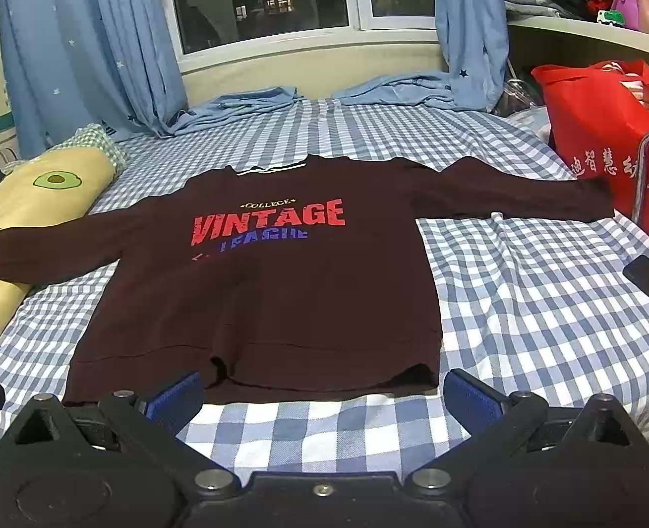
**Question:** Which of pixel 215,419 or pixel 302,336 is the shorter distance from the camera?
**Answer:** Pixel 215,419.

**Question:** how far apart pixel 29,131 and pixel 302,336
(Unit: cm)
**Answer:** 195.2 centimeters.

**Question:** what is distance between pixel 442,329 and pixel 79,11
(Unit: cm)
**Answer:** 183.3 centimeters.

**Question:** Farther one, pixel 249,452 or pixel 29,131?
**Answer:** Pixel 29,131.

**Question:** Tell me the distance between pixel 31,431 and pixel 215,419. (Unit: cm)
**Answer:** 29.0 centimeters.

